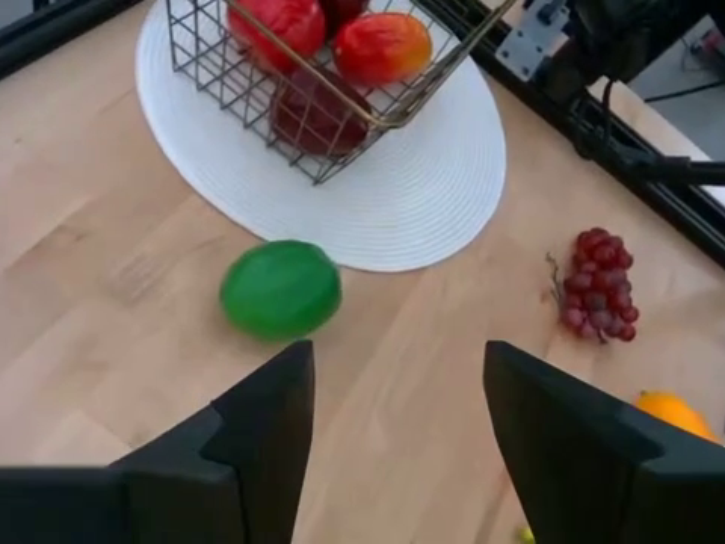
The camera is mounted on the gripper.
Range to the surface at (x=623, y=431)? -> about 2.5 inches
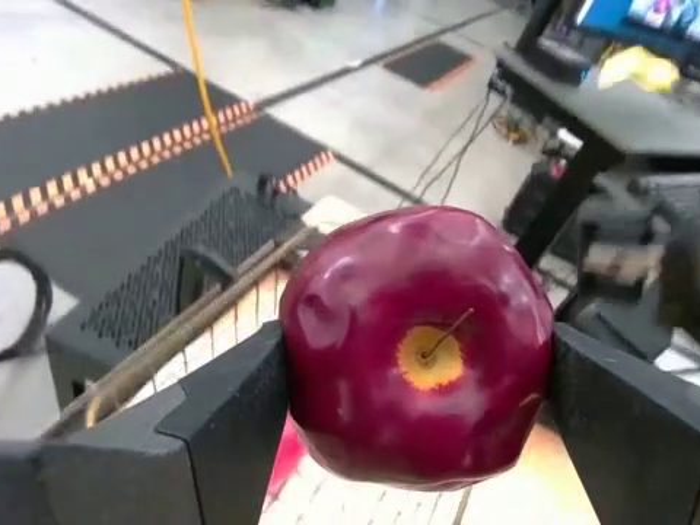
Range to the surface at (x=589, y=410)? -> about 3.3 inches
